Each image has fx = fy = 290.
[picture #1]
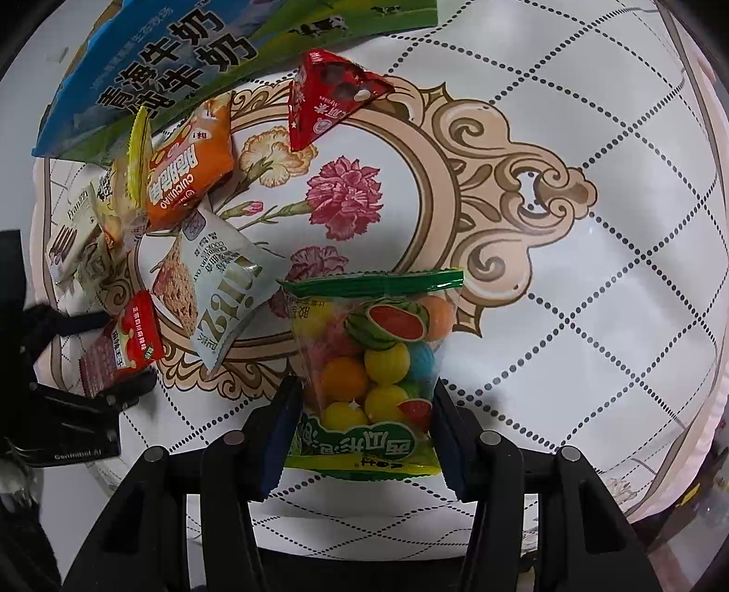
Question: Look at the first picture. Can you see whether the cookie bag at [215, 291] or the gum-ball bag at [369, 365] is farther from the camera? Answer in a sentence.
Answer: Of the cookie bag at [215, 291] and the gum-ball bag at [369, 365], the one with the larger depth is the cookie bag.

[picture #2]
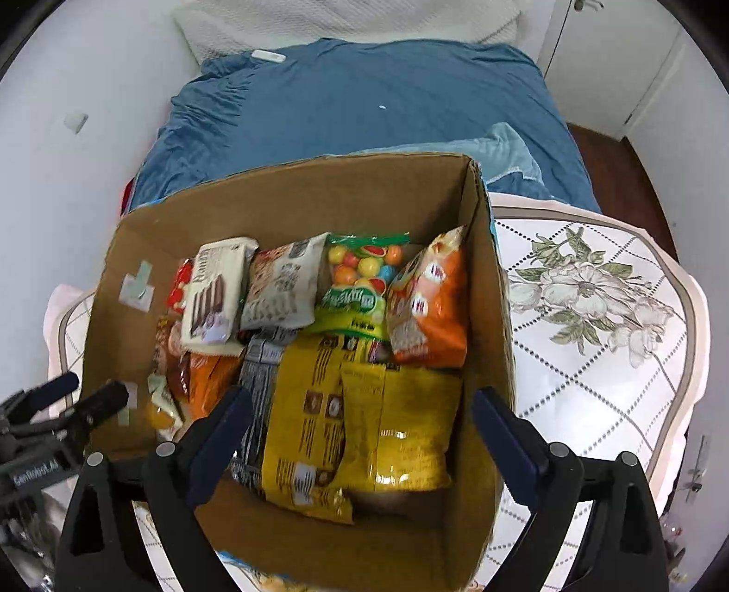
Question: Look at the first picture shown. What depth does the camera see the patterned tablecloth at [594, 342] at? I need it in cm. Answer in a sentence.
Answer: Along the camera's viewing axis, the patterned tablecloth at [594, 342] is 11.3 cm out.

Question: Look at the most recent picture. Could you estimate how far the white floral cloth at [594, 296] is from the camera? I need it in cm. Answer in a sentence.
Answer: From the look of it, the white floral cloth at [594, 296] is 19.8 cm from the camera.

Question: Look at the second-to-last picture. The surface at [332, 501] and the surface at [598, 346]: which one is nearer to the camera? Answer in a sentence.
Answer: Of the surface at [332, 501] and the surface at [598, 346], the camera is closer to the surface at [598, 346].

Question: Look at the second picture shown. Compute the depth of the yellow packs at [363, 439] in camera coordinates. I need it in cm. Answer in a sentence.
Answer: Relative to the camera, the yellow packs at [363, 439] sit at a depth of 17.8 cm.

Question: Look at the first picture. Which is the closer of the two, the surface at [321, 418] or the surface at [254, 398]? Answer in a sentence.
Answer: Between the surface at [321, 418] and the surface at [254, 398], the one more in the foreground is the surface at [321, 418].

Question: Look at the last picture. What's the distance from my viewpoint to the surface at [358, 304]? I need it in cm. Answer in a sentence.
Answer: The distance between the lens and the surface at [358, 304] is 22.3 cm.

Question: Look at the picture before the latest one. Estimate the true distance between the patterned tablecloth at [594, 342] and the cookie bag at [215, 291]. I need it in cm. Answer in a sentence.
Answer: The Euclidean distance from the patterned tablecloth at [594, 342] to the cookie bag at [215, 291] measures 20.6 cm.

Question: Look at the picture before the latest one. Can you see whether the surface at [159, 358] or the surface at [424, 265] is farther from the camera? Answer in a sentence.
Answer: Of the two, the surface at [159, 358] and the surface at [424, 265], the farther is the surface at [159, 358].

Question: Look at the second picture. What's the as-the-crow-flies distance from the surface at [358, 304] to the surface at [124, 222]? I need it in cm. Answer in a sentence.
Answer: The distance separating the surface at [358, 304] and the surface at [124, 222] is roughly 26.5 cm.

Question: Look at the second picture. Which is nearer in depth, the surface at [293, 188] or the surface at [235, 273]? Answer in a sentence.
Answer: Of the surface at [293, 188] and the surface at [235, 273], the one in front from the camera's view is the surface at [293, 188].

